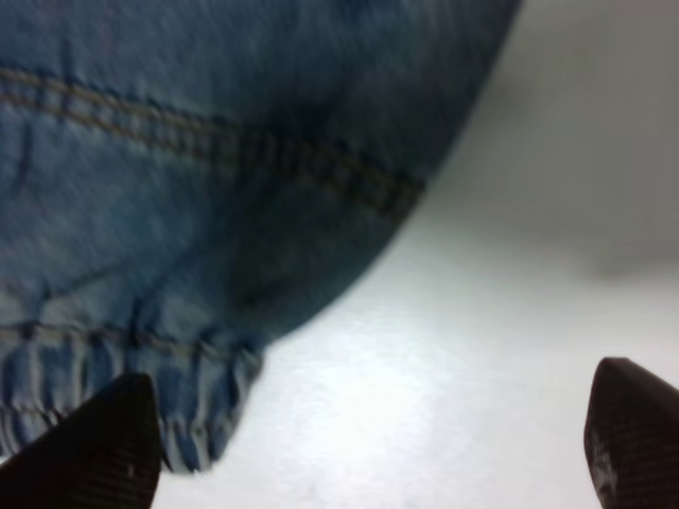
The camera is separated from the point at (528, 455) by 15.1 cm.
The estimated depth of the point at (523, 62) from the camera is 13.3 cm.
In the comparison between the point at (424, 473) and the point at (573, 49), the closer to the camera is the point at (573, 49).
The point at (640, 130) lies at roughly 13.1 cm from the camera.
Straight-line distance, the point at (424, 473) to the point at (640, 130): 9.1 cm.
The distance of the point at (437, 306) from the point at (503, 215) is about 2.6 cm.
